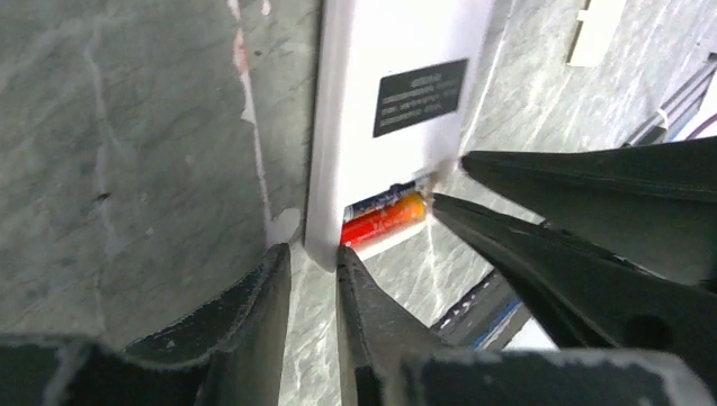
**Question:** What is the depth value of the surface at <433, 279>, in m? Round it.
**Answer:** 0.25m

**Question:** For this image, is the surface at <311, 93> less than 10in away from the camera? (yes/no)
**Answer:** yes

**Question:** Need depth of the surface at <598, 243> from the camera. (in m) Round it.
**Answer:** 0.14m

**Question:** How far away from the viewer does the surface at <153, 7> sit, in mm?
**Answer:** 92mm

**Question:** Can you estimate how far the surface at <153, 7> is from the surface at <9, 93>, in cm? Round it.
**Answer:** 3cm

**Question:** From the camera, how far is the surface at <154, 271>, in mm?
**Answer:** 119mm

